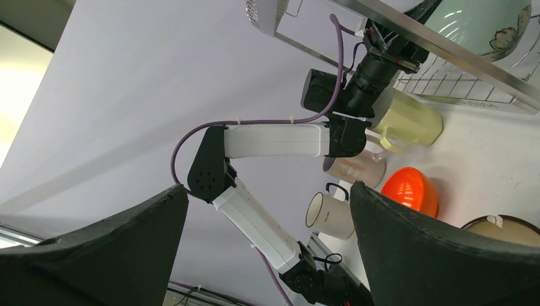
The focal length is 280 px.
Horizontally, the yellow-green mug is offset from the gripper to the right.
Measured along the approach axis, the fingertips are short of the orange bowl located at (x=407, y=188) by 15.9 centimeters.
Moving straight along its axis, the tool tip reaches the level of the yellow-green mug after 24.9 centimeters.
